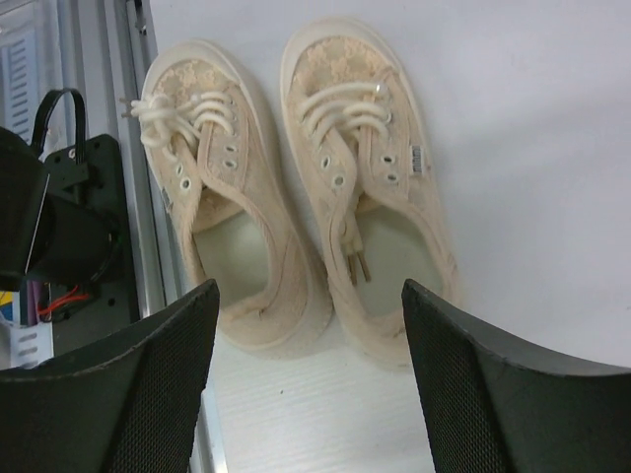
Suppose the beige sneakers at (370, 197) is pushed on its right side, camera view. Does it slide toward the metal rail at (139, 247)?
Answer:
yes
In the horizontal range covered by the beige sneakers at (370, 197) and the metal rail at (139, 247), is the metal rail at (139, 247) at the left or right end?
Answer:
left
